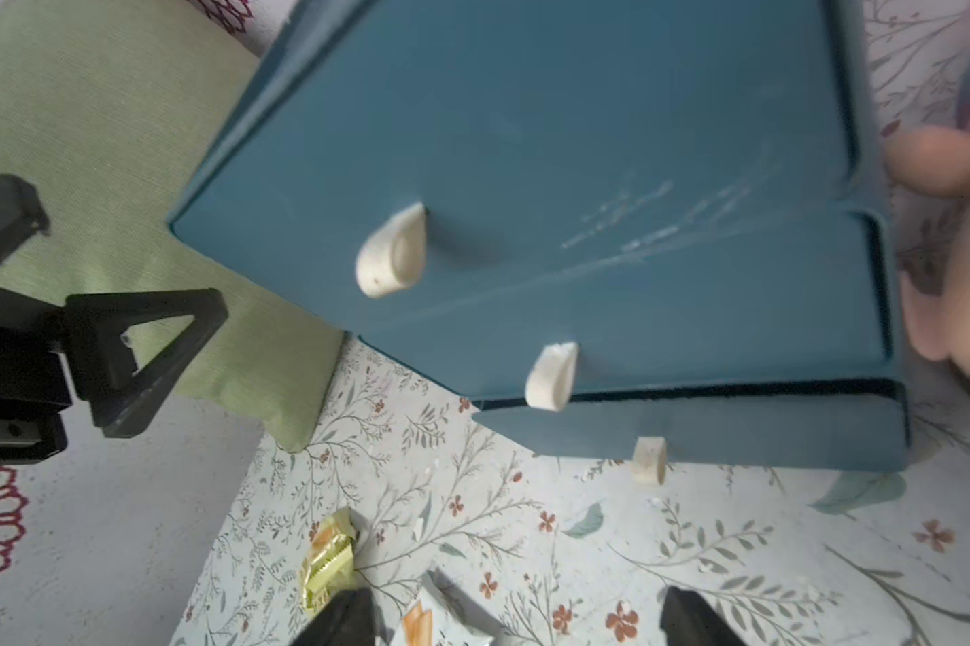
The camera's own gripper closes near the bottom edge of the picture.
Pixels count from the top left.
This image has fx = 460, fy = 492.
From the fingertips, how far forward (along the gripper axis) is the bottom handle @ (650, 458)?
10.6 centimetres

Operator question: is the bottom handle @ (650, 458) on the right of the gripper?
yep

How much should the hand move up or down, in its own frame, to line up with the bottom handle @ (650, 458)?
down 4.3 centimetres

